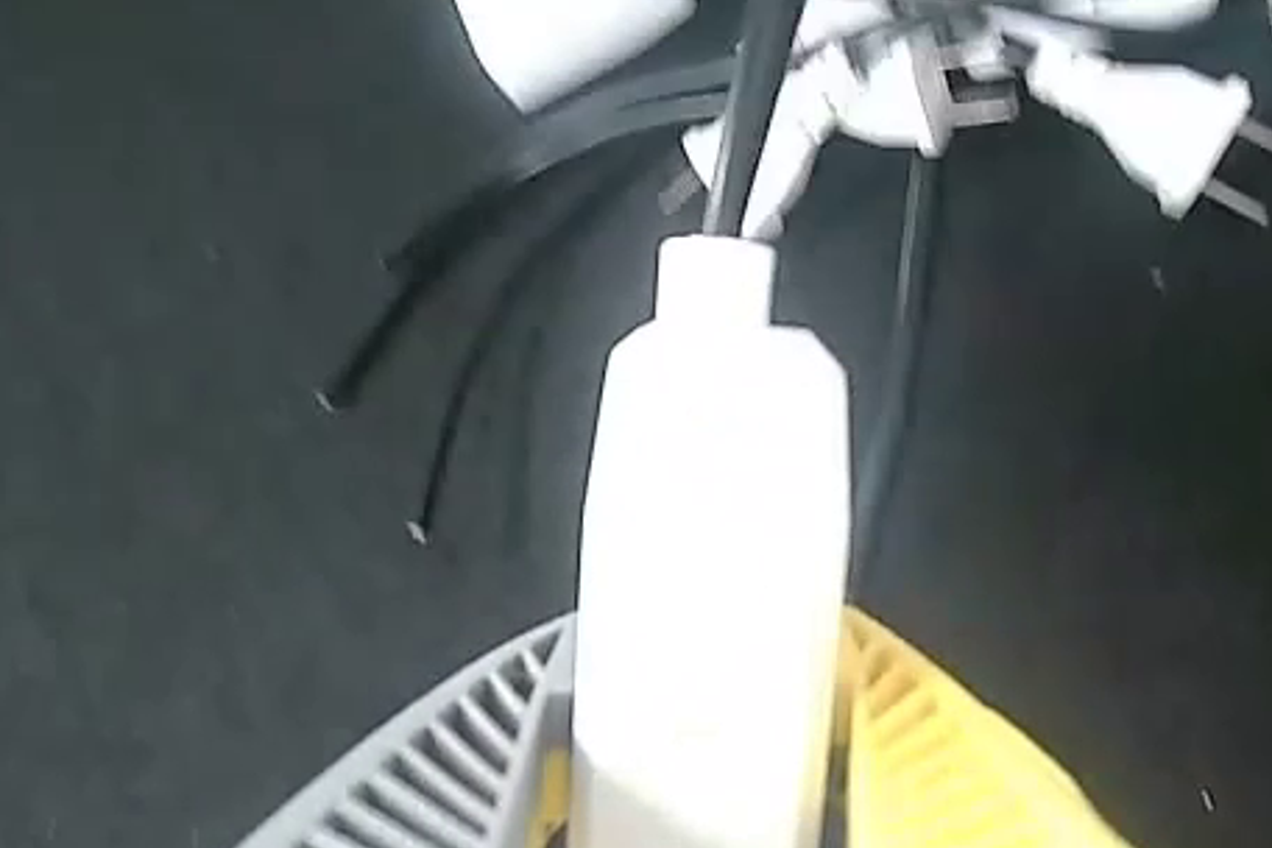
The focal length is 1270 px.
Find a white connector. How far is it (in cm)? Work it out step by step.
Position in the image: (1167, 124)
Opposite edges: (1152, 192), (1174, 69)
Size in pixels = √((1174 − 1152)² + (192 − 69)²) = 125 px
Real size ≈ 2.3 cm
Distance = focal length × real size ÷ size in pixels = 1270 × 2.3 ÷ 125 = 23.4 cm
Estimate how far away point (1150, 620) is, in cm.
23.1
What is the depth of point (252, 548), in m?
0.285
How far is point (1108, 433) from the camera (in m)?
0.240
